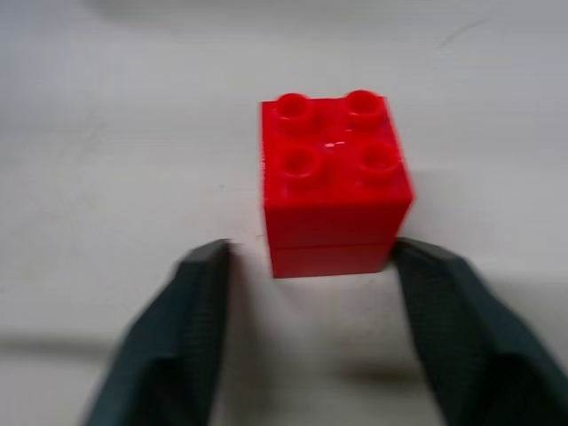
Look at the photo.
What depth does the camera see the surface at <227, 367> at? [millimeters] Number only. 86
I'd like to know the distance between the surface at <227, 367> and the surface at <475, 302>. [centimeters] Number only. 5.8
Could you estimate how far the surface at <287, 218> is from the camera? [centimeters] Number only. 7.6
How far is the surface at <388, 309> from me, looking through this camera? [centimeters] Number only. 9.3
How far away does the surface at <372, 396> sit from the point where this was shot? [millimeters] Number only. 81
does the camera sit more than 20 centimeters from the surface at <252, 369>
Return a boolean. false
